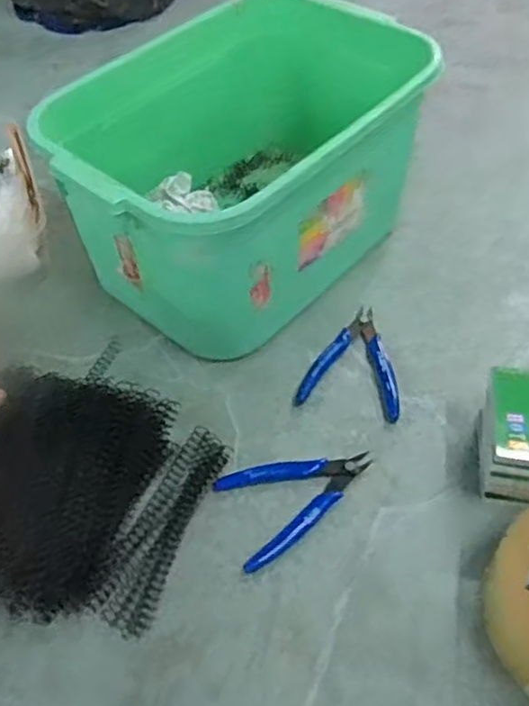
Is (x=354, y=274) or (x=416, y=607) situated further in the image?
(x=354, y=274)

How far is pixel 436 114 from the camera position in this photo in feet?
2.899

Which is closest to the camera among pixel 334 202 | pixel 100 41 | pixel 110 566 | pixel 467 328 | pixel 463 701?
pixel 463 701

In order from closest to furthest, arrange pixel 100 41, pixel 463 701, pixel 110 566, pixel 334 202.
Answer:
pixel 463 701
pixel 110 566
pixel 334 202
pixel 100 41

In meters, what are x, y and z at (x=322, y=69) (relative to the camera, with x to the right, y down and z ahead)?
(0.062, -0.304, 0.712)

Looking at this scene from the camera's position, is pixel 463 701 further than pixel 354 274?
No

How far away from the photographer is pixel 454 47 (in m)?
0.995

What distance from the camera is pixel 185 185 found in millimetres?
661

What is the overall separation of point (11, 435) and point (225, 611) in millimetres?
211

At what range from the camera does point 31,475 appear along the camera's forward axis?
52.2 centimetres

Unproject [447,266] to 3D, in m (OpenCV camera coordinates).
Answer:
(0.185, -0.089, 0.691)

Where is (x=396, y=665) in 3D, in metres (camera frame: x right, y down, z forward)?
(0.088, 0.207, 0.467)

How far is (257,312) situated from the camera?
0.584m

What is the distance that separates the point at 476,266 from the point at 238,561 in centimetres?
38.4

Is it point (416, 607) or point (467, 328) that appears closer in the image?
point (416, 607)

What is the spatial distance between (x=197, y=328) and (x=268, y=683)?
285mm

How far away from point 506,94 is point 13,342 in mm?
721

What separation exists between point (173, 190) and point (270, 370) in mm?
203

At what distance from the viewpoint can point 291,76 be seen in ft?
2.375

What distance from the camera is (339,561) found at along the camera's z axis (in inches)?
20.00

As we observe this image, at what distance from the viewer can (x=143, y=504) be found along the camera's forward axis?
1.749 ft

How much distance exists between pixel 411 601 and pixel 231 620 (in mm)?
127

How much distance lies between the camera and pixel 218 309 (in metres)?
0.569
